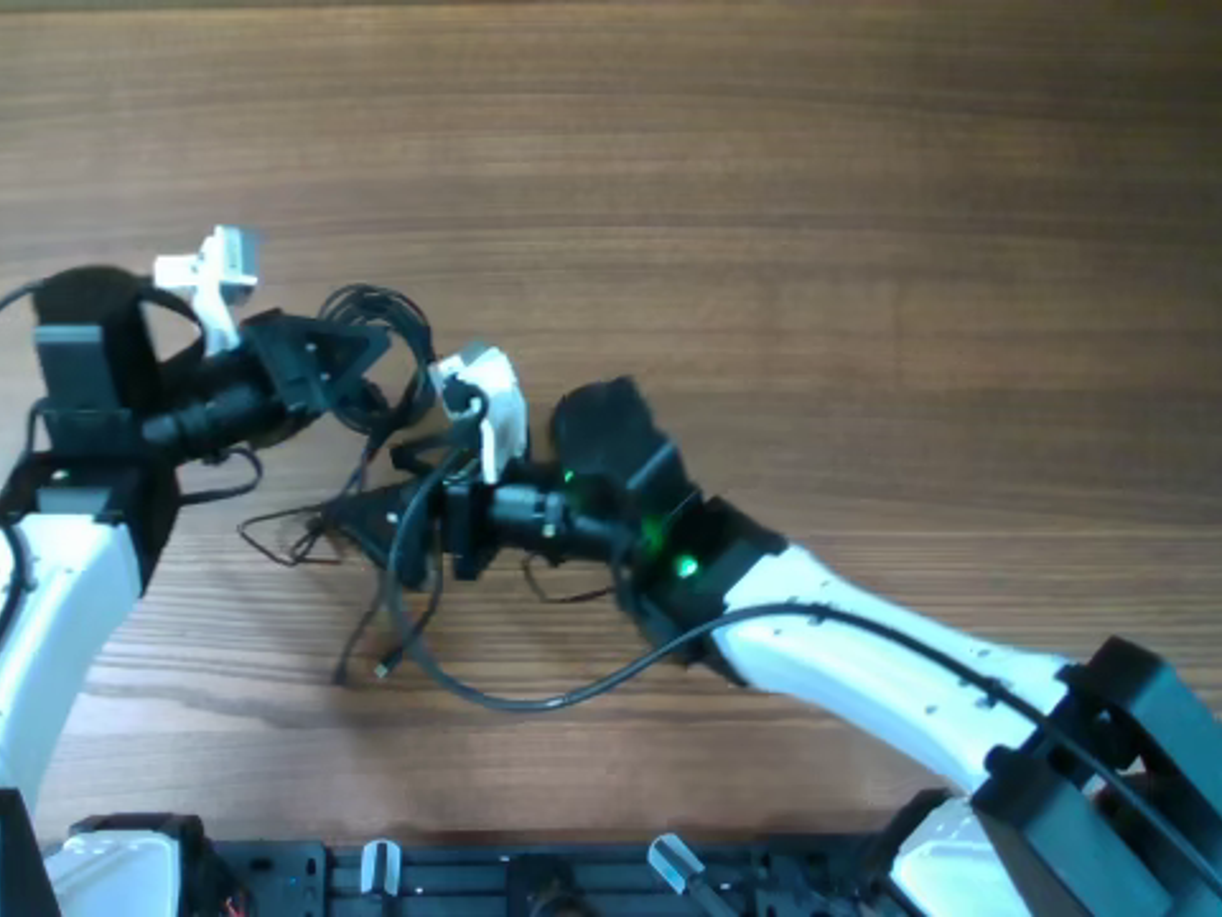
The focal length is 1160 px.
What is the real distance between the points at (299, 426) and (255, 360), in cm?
5.7
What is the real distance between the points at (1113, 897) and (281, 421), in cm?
48.2
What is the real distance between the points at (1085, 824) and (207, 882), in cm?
49.8
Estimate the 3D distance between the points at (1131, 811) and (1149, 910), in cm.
5.2
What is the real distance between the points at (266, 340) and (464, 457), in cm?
13.6
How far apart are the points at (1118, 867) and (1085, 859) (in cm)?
1.4
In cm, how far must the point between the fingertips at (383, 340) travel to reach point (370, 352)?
1.8
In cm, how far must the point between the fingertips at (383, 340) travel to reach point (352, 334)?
2.6
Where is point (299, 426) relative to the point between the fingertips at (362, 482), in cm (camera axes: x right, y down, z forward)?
-3.7, -3.6, -2.5
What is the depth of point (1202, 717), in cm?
43.7
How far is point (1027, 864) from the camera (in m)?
0.434
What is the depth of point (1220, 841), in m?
0.439
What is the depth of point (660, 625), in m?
0.628
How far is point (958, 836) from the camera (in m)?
0.620
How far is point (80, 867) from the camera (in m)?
0.586
